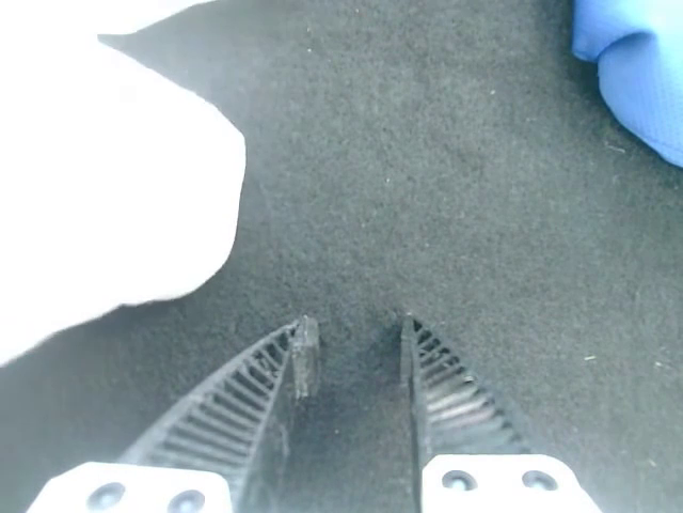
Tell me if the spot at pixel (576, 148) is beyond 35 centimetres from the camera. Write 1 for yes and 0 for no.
0
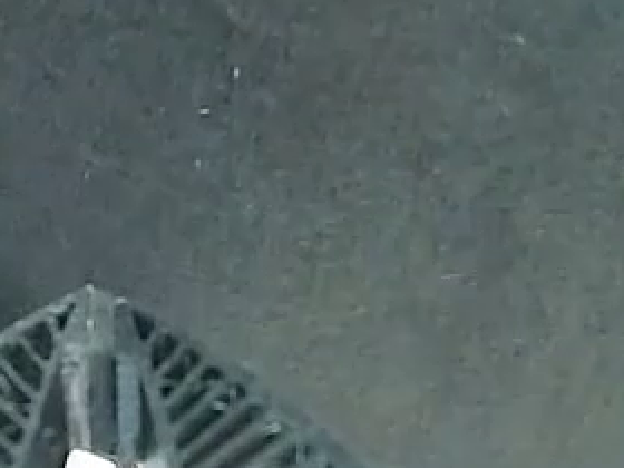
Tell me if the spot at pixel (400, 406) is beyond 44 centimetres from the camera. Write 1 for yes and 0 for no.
0
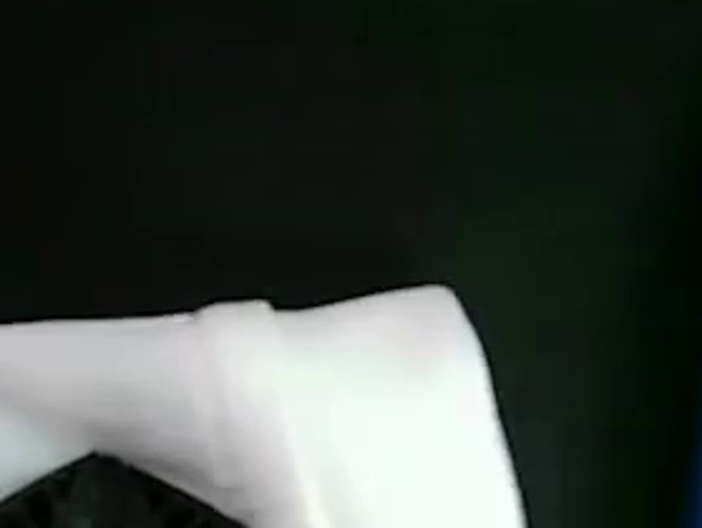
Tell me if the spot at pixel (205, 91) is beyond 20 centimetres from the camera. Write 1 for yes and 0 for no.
0
